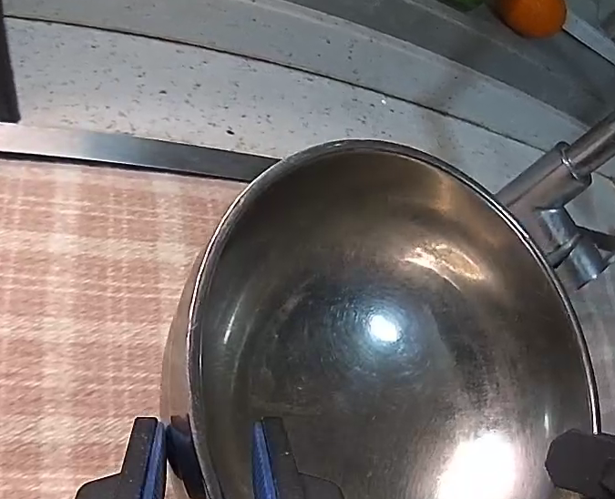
the surface at (474, 366) distance from viewpoint = 188 millimetres.
real distance the surface at (147, 83) to the surface at (216, 379) = 245 millimetres.
the surface at (147, 83) depth (from camera) = 329 millimetres.
